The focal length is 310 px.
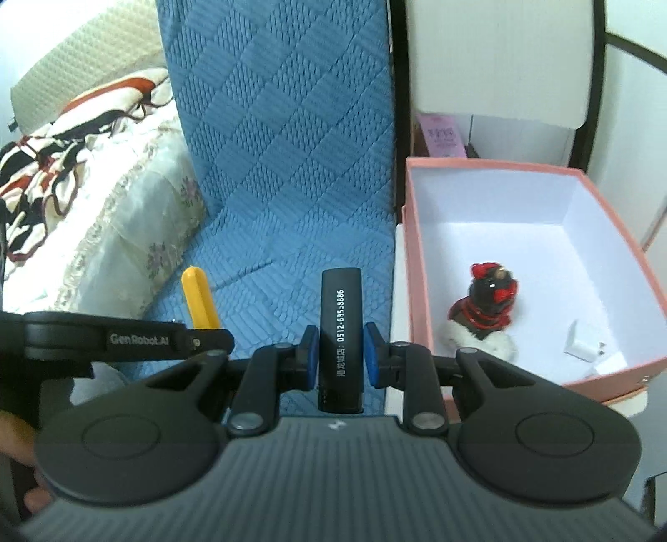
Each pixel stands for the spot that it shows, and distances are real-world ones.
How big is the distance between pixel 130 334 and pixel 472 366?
0.138 metres

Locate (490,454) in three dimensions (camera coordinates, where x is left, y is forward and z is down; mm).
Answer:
(-28, 43, 36)

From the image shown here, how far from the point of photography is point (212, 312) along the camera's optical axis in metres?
0.209

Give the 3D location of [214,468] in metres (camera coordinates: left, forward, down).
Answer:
(0.021, 0.041, 0.036)

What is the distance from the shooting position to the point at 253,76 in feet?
1.285

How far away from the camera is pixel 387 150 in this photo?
1.410ft

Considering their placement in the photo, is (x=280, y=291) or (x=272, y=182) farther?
(x=272, y=182)

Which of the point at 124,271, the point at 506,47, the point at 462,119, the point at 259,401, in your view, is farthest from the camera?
the point at 462,119

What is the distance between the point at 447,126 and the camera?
1.133 m

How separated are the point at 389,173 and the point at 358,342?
364mm

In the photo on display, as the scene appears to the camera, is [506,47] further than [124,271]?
No

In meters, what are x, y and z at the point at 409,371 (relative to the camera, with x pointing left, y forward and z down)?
(-0.020, 0.080, 0.032)

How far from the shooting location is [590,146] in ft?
1.181

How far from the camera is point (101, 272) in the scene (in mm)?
337

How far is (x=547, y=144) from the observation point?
0.627 meters

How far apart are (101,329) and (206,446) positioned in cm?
9.4

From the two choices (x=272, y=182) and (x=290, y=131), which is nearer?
(x=290, y=131)

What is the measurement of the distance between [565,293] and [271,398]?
18.01 inches

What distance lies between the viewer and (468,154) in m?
1.227

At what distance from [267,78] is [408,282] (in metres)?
0.357

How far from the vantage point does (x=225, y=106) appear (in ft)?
1.412

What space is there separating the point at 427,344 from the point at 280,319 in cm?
23.1

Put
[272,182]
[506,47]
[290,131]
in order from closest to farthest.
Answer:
1. [506,47]
2. [290,131]
3. [272,182]
